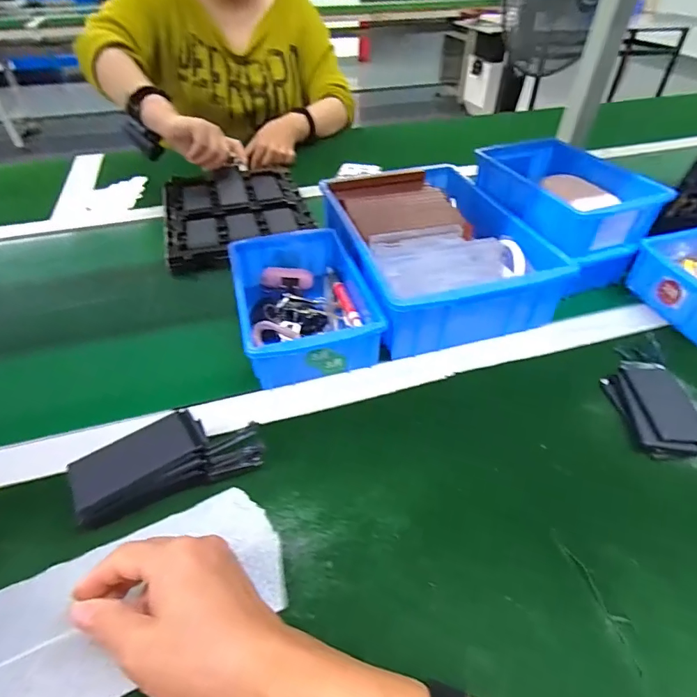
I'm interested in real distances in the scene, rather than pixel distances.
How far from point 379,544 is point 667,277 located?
42.7cm

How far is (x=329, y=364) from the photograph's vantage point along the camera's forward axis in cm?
42.0

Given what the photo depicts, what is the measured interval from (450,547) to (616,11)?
81.7 centimetres

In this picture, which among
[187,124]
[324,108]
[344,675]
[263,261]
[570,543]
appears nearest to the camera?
[344,675]

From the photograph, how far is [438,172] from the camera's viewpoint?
0.608 meters

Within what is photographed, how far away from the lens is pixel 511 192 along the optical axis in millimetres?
508

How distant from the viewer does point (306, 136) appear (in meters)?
0.836

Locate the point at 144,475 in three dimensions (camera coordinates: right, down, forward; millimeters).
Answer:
(-151, 94, 314)

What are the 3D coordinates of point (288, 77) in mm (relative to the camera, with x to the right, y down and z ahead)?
(-128, -582, 910)

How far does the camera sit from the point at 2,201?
3.363 ft

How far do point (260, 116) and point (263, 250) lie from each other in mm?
560

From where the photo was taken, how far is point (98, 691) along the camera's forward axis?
25.4 centimetres

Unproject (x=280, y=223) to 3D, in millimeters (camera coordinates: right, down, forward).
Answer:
(-101, -187, 632)

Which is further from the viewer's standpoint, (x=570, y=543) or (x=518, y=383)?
(x=518, y=383)

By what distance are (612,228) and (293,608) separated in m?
0.481

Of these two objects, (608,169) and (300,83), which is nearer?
(608,169)

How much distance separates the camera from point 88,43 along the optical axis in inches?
25.14

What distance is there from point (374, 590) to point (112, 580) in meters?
0.163

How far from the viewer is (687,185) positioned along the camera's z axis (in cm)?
46.5

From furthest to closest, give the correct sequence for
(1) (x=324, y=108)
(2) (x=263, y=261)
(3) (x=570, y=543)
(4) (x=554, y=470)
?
(1) (x=324, y=108), (2) (x=263, y=261), (4) (x=554, y=470), (3) (x=570, y=543)

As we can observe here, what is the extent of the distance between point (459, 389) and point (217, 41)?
860 millimetres

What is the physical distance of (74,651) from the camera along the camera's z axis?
269 millimetres

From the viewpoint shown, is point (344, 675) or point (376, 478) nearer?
point (344, 675)
